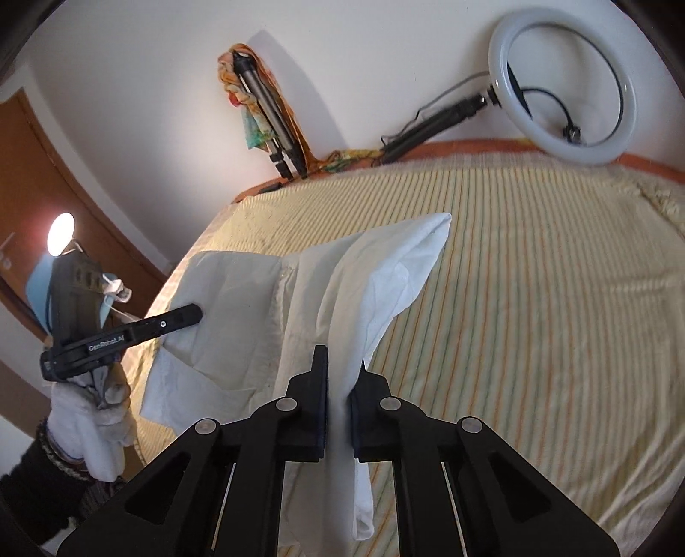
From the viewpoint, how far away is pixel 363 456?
66 millimetres

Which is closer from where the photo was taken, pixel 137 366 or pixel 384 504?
pixel 384 504

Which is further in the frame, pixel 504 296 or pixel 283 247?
pixel 283 247

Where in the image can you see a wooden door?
[51, 180]

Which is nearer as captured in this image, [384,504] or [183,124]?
[384,504]

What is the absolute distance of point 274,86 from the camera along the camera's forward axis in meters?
0.380

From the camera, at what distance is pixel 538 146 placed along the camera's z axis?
250 millimetres

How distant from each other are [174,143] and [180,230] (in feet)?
1.737

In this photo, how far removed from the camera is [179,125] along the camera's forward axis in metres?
0.551

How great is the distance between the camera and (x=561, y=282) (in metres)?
0.143

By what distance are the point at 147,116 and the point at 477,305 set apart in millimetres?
946

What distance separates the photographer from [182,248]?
1227mm

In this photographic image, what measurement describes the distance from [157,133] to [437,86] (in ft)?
2.606

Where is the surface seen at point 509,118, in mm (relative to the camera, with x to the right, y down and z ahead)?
(248, -233, 265)

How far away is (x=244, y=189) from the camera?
68.8 cm

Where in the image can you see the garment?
[368, 282]

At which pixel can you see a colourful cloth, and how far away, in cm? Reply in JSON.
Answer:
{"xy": [256, 127], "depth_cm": 42.9}

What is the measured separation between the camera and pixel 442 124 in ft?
1.053

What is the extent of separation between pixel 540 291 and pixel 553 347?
45mm

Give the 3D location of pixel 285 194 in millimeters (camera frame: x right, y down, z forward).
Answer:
(-97, -161, 476)
